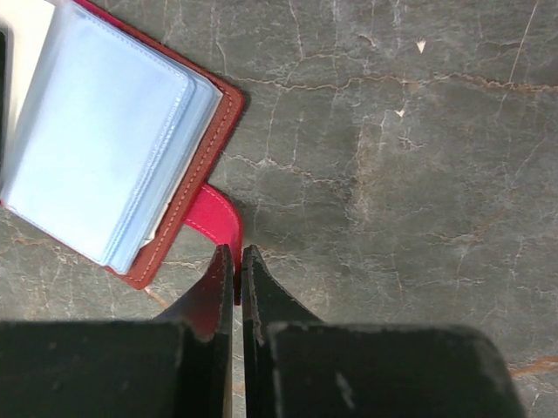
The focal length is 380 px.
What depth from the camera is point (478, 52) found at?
5.51 inches

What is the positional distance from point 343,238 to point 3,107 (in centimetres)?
15.5

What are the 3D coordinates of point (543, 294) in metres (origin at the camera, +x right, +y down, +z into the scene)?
(0.106, 0.035, 0.162)

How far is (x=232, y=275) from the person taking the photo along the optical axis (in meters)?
0.110

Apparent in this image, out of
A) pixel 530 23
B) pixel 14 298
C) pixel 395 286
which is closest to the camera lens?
pixel 530 23

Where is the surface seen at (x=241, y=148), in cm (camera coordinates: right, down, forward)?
(-1.6, -2.5, 15.6)

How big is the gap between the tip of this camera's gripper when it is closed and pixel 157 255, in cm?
4.6

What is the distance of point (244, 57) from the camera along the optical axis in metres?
0.147

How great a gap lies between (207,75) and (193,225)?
6.3 cm

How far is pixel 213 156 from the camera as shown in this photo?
0.509 feet

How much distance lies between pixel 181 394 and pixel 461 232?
14.7cm

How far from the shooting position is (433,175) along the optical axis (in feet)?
0.501

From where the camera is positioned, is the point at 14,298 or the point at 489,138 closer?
the point at 489,138

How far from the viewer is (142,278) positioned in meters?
0.175

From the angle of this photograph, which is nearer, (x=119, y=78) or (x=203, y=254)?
(x=119, y=78)

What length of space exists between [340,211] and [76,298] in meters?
0.140

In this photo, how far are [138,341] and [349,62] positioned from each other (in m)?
0.136

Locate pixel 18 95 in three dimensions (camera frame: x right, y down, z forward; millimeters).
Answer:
(-111, -49, 150)

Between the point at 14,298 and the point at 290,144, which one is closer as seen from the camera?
the point at 290,144

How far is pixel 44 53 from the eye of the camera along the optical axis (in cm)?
14.4

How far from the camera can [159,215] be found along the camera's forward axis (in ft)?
0.529

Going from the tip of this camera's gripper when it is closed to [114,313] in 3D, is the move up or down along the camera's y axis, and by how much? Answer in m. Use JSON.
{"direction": "down", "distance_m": 0.036}

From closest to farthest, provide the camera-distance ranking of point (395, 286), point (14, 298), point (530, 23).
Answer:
point (530, 23) → point (395, 286) → point (14, 298)

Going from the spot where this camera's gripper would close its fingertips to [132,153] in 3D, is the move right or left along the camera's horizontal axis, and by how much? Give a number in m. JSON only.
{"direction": "left", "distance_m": 0.044}

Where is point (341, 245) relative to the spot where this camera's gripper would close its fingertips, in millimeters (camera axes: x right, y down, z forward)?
(42, -2, 15)

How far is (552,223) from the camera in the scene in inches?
6.05

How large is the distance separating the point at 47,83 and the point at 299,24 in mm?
104
